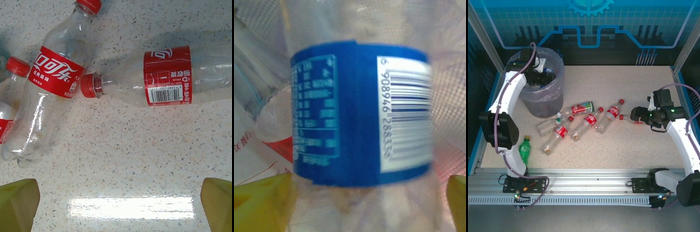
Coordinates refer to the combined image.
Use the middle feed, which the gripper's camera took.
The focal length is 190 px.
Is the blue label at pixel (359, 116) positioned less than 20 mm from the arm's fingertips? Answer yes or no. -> no
